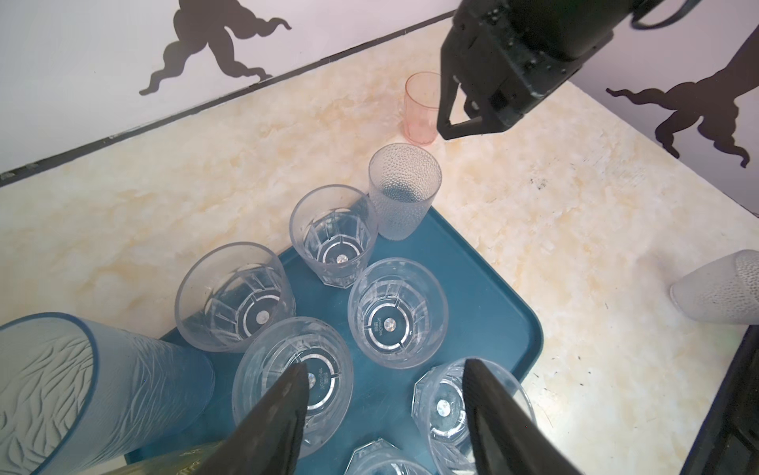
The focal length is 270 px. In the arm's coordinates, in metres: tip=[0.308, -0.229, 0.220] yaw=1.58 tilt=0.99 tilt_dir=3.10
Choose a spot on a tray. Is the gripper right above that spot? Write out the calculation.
Tray: pixel (494, 325)
Spot straight below the gripper: (367, 385)
Gap right in the image ≈ 0.147 m
Gap up in the image ≈ 0.055 m
Image right, in the arm's axes = (cos(yaw), sin(yaw)) = (cos(1.58), sin(1.58)) = (-0.009, 1.000)
Image up, in the arm's axes = (-sin(yaw), cos(yaw)) = (-1.000, -0.009)
Move = gap right × image right + gap up × image up = 0.147 × (-0.009, 1.000) + 0.055 × (-1.000, -0.009) = (-0.056, 0.147) m
Goal = tip + move = (0.308, -0.229) + (-0.056, 0.147) = (0.252, -0.082) m
Distance to move = √((-0.056)² + 0.147²) = 0.157 m
Lined up (within 0.02 m)? 0.157 ≥ 0.02, so no
